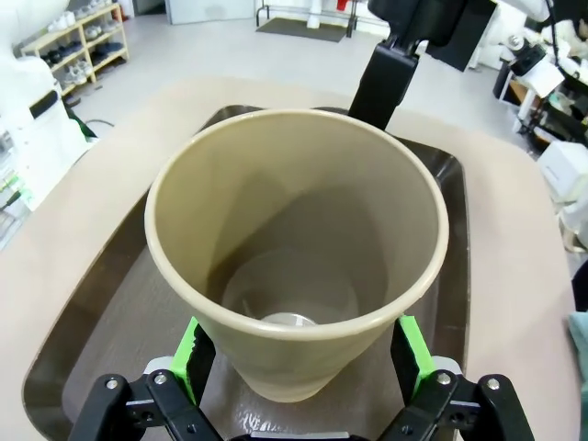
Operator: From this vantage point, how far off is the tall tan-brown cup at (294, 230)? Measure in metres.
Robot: Looking through the camera, the tall tan-brown cup at (294, 230) is about 0.160 m away.
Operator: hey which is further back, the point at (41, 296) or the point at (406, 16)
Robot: Comparing the point at (406, 16) and the point at (41, 296), the more distant object is the point at (41, 296).
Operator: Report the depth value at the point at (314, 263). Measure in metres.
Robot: The point at (314, 263) appears at a camera distance of 0.168 m.
